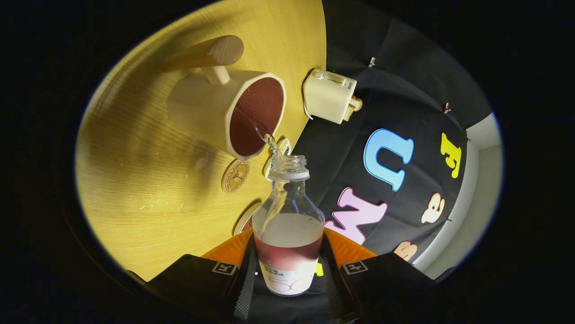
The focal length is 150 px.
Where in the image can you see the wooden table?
(148, 179)

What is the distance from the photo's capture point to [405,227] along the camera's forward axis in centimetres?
62.2

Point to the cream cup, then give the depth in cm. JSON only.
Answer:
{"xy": [227, 112], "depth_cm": 5.9}

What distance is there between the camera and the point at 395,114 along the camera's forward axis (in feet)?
2.17

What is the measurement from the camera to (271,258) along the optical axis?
0.321 ft

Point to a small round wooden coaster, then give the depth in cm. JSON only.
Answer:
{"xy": [235, 175], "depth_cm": 28.1}

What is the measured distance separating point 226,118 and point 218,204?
0.26 metres

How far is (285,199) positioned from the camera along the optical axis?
0.342 ft

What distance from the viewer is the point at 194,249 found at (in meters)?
0.21

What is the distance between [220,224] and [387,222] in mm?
805

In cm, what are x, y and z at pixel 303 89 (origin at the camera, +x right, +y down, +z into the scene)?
(3.7, -28.4, 40.5)

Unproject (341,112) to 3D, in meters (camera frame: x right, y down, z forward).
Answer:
(0.169, -0.218, 0.455)

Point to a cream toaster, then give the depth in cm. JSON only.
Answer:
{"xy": [330, 95], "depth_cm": 38.5}

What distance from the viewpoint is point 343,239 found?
0.349ft

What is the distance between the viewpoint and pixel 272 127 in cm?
12.5

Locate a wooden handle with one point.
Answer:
(211, 53)

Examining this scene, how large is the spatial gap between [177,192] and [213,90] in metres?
0.17

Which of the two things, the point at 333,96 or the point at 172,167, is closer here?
the point at 172,167

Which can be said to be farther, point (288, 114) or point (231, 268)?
point (288, 114)

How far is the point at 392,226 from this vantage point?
634 millimetres

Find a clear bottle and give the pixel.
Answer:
[288,225]

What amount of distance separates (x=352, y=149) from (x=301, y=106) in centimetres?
35.5

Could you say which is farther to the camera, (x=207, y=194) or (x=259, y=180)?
(x=259, y=180)
